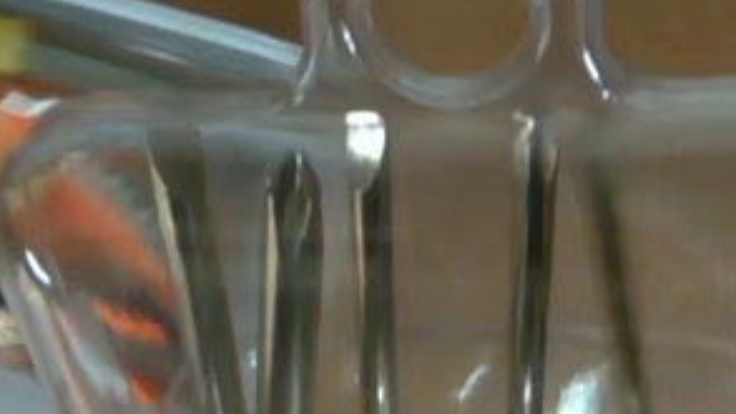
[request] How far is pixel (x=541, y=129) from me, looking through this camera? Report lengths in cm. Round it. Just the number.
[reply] 34
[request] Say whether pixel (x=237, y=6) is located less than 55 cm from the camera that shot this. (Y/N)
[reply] Y
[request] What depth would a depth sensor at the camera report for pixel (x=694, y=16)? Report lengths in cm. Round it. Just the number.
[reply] 34
